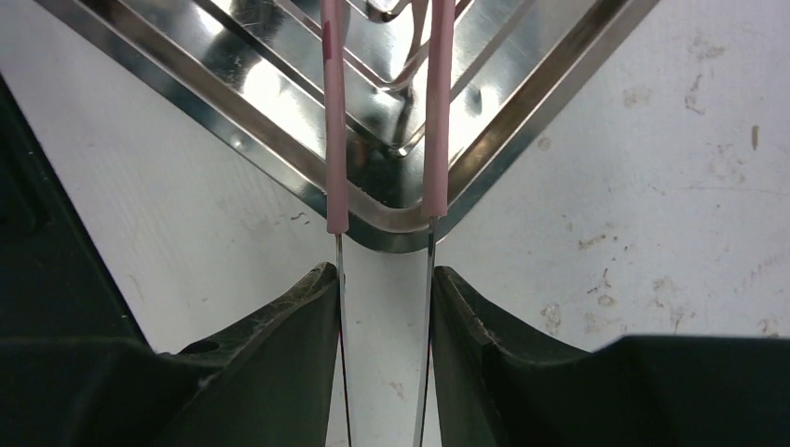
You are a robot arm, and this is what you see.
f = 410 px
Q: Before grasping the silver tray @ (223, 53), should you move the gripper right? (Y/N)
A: N
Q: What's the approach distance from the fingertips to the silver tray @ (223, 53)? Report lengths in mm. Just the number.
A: 98
